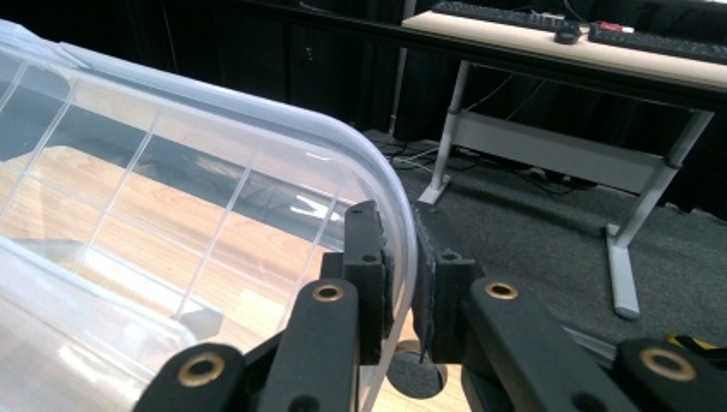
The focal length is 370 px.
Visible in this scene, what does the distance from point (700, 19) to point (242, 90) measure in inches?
60.61

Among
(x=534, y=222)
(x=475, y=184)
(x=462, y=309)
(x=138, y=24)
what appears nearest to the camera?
(x=462, y=309)

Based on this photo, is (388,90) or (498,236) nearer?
(498,236)

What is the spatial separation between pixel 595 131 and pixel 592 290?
0.767 metres

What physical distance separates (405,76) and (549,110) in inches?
27.36

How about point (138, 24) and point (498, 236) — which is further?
point (498, 236)

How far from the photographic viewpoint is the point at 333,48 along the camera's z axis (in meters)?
1.614

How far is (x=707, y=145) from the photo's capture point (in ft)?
5.225

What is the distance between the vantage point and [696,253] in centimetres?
151.6

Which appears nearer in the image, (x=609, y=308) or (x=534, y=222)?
(x=609, y=308)

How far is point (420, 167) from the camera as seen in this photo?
185.2cm

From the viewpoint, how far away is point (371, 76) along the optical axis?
1.939 metres

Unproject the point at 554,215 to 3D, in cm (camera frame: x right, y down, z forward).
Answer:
(84.3, 4.2, 163.2)

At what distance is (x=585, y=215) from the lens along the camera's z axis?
1651mm

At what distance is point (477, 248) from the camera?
1.420 metres

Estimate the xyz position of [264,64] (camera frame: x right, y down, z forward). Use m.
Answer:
(-0.365, -0.527, 1.385)

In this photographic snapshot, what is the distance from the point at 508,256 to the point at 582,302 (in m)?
0.279

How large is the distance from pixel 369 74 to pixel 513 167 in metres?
0.880

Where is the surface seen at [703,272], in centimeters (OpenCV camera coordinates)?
(131.1, 25.5, 142.3)

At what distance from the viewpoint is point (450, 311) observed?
0.077 m

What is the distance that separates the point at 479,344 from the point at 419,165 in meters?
1.826

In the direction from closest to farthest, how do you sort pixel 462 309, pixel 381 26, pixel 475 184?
pixel 462 309
pixel 381 26
pixel 475 184

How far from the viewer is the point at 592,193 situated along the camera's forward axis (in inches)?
70.86
